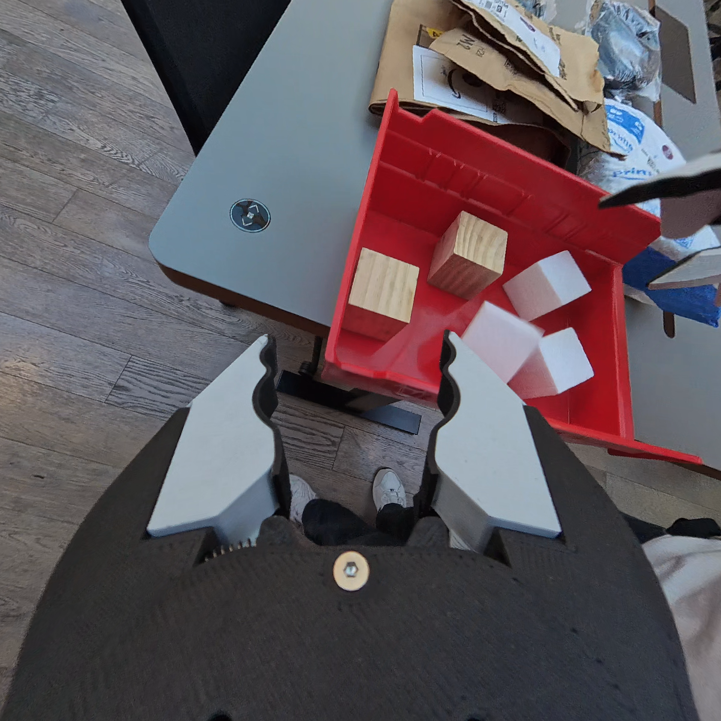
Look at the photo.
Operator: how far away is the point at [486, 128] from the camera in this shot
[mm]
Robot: The depth is 347 millimetres.
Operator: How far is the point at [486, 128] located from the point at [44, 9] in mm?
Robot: Best guess: 1998 millimetres.
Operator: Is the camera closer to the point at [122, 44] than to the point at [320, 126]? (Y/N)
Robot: N
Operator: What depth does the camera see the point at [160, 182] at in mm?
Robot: 1160 millimetres from the camera.
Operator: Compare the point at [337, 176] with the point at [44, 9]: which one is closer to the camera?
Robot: The point at [337, 176] sits closer.
